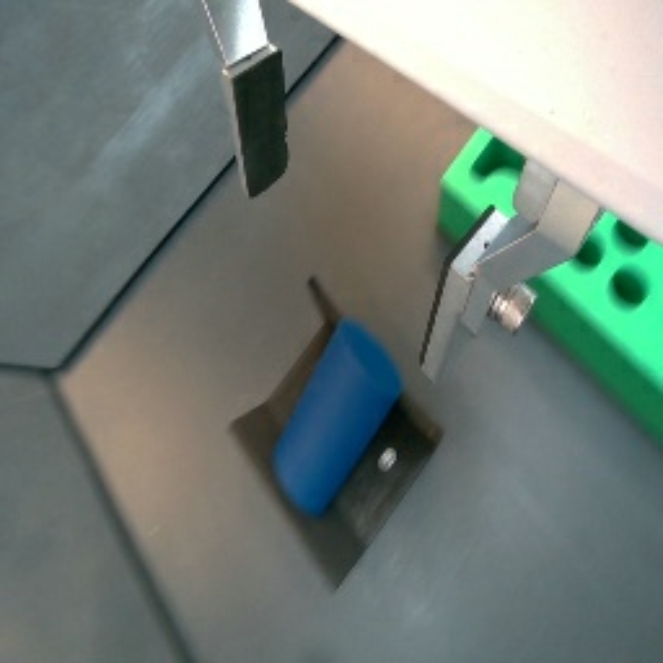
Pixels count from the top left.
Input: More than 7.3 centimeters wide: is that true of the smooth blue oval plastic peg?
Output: No.
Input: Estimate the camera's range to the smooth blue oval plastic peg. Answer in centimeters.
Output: ~25 centimeters.
